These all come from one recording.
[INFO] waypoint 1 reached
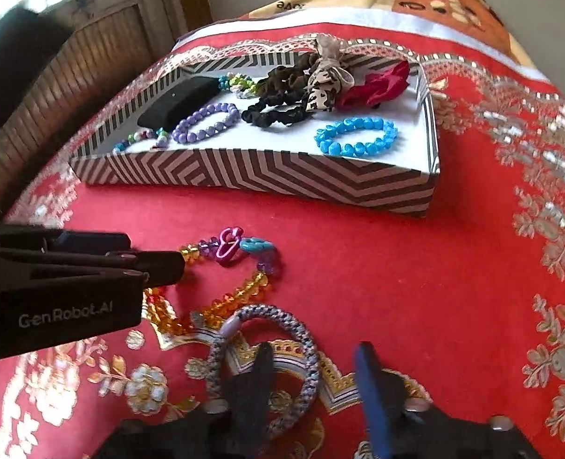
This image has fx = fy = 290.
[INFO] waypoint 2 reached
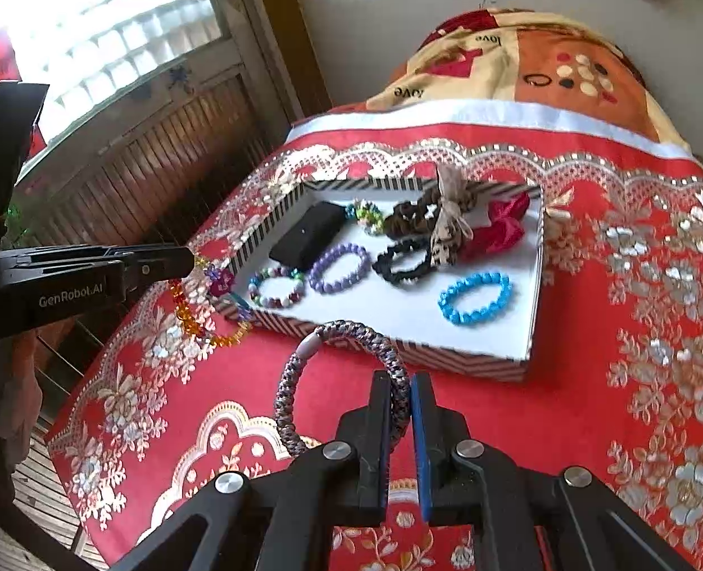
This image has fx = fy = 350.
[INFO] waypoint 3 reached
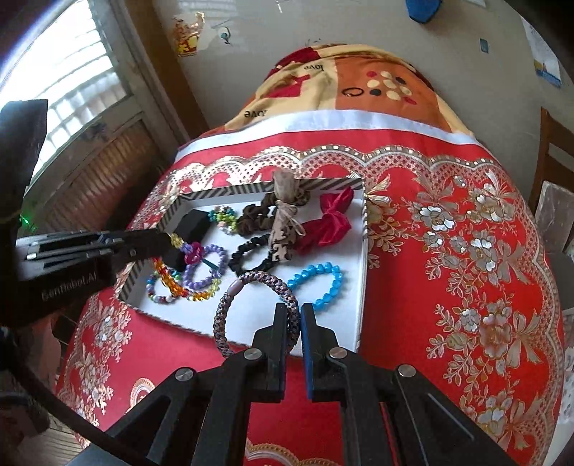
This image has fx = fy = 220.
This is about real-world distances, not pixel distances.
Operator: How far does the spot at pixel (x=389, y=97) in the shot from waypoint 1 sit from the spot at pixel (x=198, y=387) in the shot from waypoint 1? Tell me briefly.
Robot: 26.2cm
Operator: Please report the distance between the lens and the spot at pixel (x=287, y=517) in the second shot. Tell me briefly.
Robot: It's roughly 5.7cm from the lens.
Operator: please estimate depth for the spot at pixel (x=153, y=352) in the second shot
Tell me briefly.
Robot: Roughly 39.5cm from the viewpoint.
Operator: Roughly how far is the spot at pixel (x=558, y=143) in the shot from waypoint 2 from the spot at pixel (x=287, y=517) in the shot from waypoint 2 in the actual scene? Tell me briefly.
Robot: I'd say 49.8cm.
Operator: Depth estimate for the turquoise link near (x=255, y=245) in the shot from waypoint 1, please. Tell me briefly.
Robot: 15.6cm from the camera.
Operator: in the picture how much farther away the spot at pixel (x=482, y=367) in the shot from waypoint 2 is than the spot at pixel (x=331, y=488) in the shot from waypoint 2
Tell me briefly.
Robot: Approximately 16.7cm.
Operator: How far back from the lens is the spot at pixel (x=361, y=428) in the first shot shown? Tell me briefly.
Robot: About 9.8cm from the camera.
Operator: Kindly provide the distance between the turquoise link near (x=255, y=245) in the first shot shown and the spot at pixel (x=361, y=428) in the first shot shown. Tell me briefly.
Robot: ~10.6cm
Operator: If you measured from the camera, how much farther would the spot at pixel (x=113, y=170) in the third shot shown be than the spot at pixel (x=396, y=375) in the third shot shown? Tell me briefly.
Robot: 41.7cm more distance.
